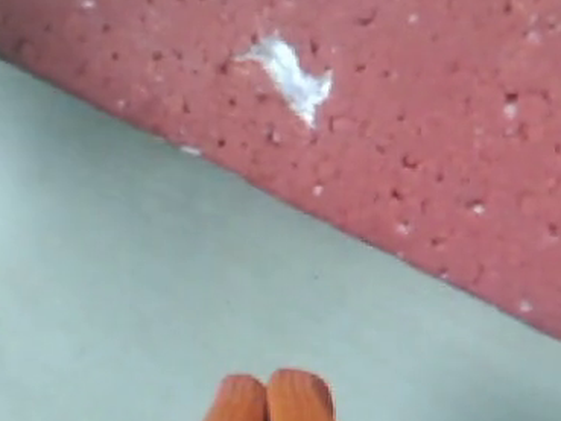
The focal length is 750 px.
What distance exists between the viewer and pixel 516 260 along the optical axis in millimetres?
117

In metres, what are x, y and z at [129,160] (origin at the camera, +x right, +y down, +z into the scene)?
(-0.038, -0.013, 0.191)

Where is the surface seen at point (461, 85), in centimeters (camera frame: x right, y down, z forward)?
(2.8, -2.0, 11.8)

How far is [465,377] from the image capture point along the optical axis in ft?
0.554

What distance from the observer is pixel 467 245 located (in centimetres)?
11.9

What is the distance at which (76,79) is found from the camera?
137 mm

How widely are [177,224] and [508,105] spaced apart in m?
0.095

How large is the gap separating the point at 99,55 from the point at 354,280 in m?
0.078

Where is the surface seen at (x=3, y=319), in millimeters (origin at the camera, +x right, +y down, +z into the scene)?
(-75, 30, 202)

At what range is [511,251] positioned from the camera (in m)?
0.117

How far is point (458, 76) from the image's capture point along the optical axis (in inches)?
4.67

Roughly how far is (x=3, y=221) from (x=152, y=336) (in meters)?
0.052

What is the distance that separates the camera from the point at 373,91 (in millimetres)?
122

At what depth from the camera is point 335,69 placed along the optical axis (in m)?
0.124

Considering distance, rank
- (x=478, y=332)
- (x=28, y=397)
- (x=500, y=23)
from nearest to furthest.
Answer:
(x=500, y=23)
(x=478, y=332)
(x=28, y=397)

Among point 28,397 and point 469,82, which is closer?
point 469,82

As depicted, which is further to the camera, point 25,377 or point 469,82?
point 25,377

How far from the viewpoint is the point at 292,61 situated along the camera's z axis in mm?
126

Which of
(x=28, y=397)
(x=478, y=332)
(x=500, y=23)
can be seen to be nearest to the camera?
(x=500, y=23)

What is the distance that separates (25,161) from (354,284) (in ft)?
0.307

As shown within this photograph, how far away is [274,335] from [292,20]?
83 millimetres

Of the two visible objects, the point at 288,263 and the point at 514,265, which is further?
the point at 288,263
